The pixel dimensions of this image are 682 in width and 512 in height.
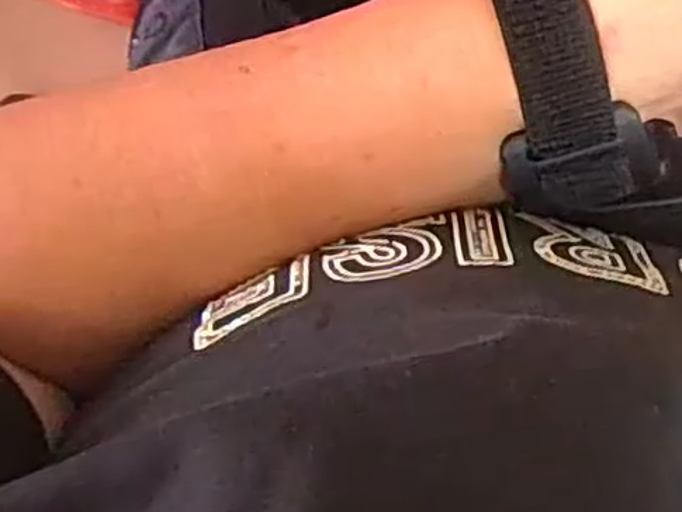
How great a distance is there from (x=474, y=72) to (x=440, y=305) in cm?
5.8

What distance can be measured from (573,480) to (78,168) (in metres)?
0.139

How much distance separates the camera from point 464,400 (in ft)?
0.496

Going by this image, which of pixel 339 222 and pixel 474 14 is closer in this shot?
pixel 474 14

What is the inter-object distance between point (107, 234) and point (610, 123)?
126mm

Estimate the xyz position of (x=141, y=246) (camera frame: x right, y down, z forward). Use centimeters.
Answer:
(-4.9, -0.3, 22.2)

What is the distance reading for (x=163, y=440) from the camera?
14.8cm

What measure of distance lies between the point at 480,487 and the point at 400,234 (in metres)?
0.087

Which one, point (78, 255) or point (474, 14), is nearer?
point (474, 14)

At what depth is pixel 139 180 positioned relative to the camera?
0.219 m

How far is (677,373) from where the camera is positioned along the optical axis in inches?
6.43

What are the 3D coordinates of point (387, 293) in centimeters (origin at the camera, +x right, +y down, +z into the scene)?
(1.1, 0.8, 19.6)

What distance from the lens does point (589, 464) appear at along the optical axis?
0.153m

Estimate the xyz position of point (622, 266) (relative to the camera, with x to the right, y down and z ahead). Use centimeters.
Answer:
(6.9, 0.2, 20.8)

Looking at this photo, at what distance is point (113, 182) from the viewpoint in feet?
0.719

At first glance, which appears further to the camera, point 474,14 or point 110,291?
point 110,291

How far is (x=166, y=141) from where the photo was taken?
0.218 metres

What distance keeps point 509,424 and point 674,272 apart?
83mm

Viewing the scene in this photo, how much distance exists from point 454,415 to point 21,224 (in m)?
0.126

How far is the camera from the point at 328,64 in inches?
8.36

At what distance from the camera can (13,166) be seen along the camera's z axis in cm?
22.2
